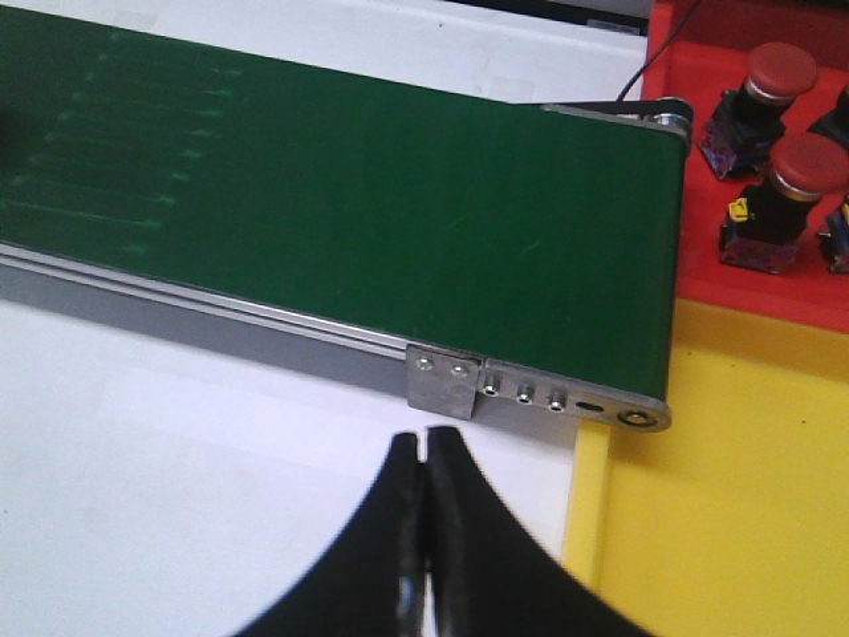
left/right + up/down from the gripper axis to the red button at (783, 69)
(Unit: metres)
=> right 0.191, up 0.064
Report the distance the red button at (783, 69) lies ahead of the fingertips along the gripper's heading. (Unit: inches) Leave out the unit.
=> 11.1
